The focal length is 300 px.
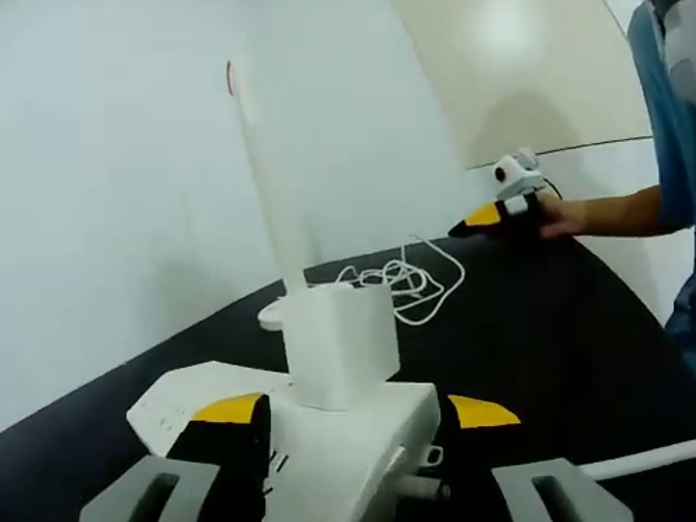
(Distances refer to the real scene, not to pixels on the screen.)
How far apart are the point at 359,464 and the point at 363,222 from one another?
2.434 ft

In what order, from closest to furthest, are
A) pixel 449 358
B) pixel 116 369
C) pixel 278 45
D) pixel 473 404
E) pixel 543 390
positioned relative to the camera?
pixel 473 404
pixel 543 390
pixel 449 358
pixel 116 369
pixel 278 45

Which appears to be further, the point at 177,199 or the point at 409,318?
the point at 177,199

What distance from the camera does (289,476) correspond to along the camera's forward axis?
8.6 centimetres

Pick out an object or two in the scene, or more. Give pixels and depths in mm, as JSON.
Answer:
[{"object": "power strip", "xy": [321, 456], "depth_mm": 93}, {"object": "white plug block", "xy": [339, 344], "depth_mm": 129}]

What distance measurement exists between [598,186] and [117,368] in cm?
106.1

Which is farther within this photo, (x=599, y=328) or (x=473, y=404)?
(x=599, y=328)

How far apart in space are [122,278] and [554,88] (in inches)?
39.99

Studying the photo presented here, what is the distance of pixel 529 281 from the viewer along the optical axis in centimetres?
27.6

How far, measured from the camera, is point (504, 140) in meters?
0.57

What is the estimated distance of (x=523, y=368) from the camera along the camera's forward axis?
0.485 ft

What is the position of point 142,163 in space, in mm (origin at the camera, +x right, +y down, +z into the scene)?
(-442, -208, 490)

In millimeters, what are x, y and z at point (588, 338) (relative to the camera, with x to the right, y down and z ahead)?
(156, 51, 138)

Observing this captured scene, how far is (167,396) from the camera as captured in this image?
16.6 centimetres

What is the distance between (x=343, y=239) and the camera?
2.779 feet

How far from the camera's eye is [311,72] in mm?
726

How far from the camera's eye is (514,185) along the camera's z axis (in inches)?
15.22

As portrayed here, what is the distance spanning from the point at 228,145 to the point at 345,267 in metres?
0.46
